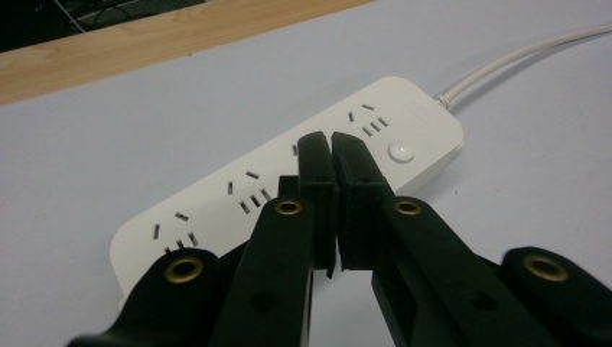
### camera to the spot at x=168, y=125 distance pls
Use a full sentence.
The distance between the lens and the spot at x=168, y=125 is 0.226 metres.

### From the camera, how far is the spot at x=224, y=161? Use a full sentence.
From the lens, the spot at x=224, y=161 is about 0.211 metres away.

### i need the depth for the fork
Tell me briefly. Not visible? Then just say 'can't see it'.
can't see it

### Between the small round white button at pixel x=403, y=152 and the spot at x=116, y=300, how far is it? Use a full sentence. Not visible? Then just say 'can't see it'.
distance from the spot at x=116, y=300 to the small round white button at pixel x=403, y=152 is roughly 0.176 metres

